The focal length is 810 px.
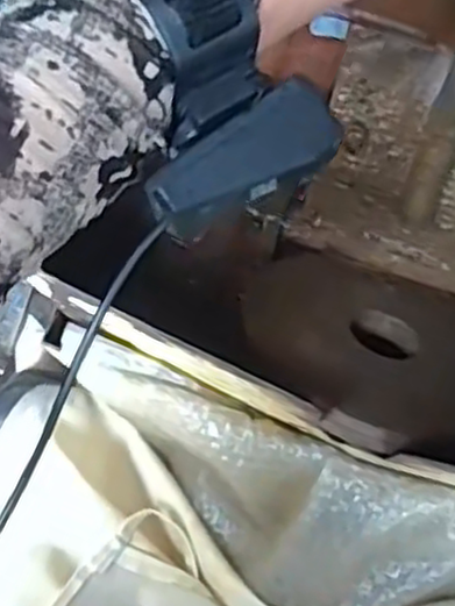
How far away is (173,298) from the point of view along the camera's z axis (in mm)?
654

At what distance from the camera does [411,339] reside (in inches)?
22.03

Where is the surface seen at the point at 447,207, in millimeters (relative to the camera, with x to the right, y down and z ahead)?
(152, -66, 564)

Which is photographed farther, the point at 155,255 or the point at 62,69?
the point at 155,255

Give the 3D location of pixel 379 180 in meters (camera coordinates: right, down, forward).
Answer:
(0.106, -0.085, 0.567)

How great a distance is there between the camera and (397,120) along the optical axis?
530 millimetres

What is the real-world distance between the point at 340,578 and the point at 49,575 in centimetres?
20.2

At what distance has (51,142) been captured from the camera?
243mm

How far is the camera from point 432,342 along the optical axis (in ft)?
1.859

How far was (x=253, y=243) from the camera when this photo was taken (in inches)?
24.78

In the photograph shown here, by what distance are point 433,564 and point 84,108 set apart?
447 mm

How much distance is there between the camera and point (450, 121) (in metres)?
0.486

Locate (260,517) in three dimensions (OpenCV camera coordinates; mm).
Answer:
(23, 152, 570)

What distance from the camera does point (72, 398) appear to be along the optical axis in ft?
2.232

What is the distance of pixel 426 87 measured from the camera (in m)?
0.508

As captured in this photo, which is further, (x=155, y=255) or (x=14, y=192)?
(x=155, y=255)

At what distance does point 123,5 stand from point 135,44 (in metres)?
0.013

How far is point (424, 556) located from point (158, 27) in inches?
17.21

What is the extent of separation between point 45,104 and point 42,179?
0.022 meters

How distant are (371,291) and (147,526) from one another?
0.816 feet
